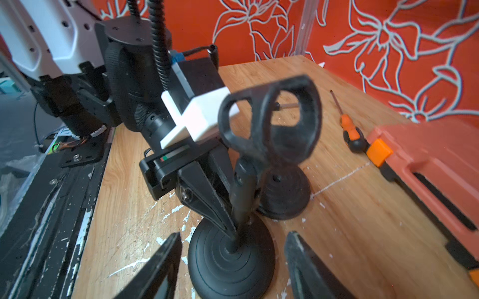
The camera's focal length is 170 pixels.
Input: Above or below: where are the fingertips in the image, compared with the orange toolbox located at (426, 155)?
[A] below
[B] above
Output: A
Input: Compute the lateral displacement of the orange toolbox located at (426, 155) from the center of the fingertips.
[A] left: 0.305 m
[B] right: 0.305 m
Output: B
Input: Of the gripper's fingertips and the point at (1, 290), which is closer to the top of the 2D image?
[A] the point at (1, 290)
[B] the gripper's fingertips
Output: B
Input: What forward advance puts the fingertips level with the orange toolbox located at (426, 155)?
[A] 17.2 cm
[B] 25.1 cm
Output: A
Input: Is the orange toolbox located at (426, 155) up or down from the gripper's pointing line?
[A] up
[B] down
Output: B
